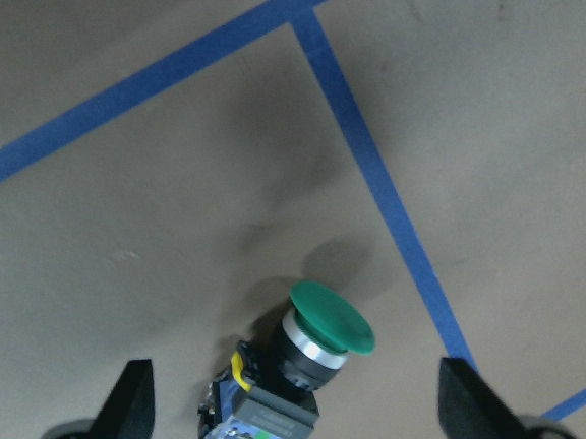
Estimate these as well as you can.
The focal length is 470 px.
In the left-right direction, the green-capped button at column 327, row 317 is displaced from the claw by 11 mm right.
To face the green-capped button at column 327, row 317 head-on, the arm should shift in its camera frame up.
